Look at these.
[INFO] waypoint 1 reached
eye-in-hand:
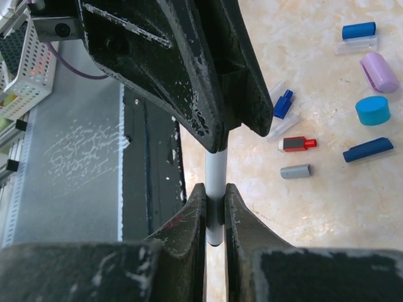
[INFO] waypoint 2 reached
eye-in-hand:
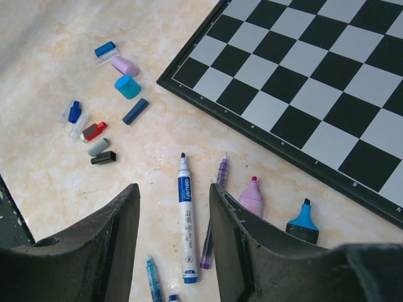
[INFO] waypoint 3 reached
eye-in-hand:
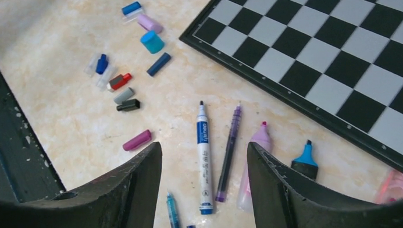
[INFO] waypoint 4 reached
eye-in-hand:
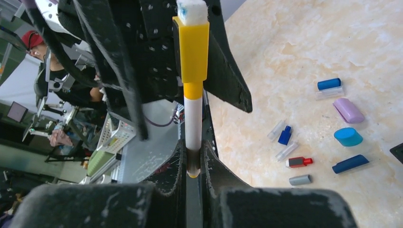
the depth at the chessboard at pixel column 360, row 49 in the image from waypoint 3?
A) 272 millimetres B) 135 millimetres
A) 272 millimetres
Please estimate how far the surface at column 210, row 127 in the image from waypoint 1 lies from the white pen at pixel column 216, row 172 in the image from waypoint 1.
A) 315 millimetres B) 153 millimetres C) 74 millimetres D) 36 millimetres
D) 36 millimetres
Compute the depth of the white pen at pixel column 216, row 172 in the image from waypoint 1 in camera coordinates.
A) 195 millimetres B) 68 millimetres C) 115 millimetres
C) 115 millimetres
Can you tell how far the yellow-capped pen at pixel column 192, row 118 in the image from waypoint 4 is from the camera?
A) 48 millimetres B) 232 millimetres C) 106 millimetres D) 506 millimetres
C) 106 millimetres
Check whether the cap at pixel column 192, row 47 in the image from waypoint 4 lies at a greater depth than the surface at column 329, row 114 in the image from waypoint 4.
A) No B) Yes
A) No
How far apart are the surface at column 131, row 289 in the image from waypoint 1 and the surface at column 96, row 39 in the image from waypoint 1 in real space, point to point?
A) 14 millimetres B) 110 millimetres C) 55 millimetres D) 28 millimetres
B) 110 millimetres
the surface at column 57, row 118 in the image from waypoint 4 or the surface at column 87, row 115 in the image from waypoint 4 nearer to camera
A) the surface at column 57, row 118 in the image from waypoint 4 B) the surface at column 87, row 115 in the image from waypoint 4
A) the surface at column 57, row 118 in the image from waypoint 4
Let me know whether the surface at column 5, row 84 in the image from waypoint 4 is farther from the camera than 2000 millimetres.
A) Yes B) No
A) Yes
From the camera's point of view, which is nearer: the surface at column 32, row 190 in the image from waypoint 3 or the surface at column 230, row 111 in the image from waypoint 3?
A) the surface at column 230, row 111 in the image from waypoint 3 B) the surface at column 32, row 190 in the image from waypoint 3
A) the surface at column 230, row 111 in the image from waypoint 3
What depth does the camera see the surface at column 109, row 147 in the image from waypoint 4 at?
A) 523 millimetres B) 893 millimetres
B) 893 millimetres
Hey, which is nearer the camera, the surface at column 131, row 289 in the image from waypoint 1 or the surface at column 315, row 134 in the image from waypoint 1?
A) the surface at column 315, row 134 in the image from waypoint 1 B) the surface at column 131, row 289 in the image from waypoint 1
B) the surface at column 131, row 289 in the image from waypoint 1
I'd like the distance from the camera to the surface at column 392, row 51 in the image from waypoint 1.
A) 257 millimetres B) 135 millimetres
A) 257 millimetres
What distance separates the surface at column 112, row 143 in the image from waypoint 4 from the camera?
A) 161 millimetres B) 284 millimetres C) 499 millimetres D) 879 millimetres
D) 879 millimetres
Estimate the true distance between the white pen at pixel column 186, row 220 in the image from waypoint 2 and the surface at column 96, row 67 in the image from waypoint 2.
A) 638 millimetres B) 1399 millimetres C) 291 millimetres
C) 291 millimetres
